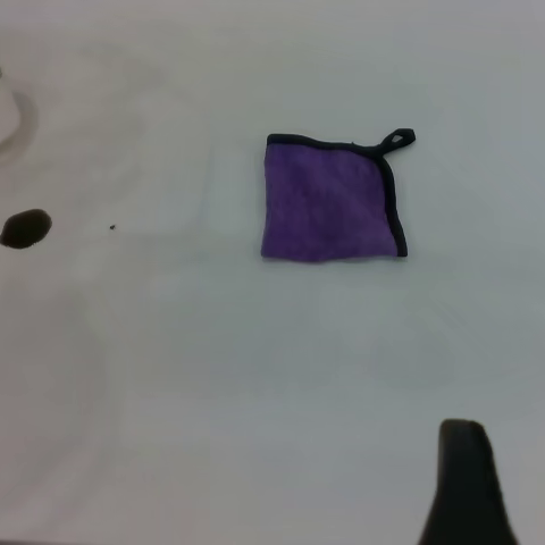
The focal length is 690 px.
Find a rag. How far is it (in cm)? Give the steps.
Position in the image: (327, 204)
Edges: (266, 195), (395, 195)
Size in the image = 395 − 266 = 129 px
True size ≈ 10.8 cm
Distance from the camera = focal length × true size / size in the image = 690 × 10.8 / 129 = 57.8 cm
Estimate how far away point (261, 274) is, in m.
0.54
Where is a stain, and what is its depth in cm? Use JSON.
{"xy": [24, 228], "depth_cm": 56.2}
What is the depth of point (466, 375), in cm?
50.1
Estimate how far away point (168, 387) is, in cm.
49.4
